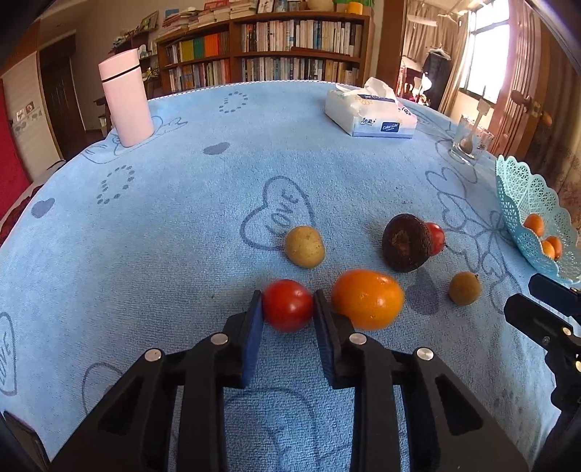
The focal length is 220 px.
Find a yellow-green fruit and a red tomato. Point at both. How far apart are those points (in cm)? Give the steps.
Yellow-green fruit: pixel (304, 246), depth ≈ 13.5 cm
Red tomato: pixel (287, 305), depth ≈ 10.5 cm
Difference in the image plane ≈ 3.0 cm
Depth difference = 13.5 - 10.5 = 3.0 cm
Distance = √(difference in the image plane² + depth difference²) = √(3.0² + 3.0²) = 4.2 cm
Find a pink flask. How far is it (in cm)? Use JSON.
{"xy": [125, 97], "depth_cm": 21.0}
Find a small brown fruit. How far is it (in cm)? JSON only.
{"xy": [464, 288], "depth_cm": 11.8}
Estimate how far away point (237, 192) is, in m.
0.190
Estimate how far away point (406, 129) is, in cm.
28.2
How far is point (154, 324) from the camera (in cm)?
11.5
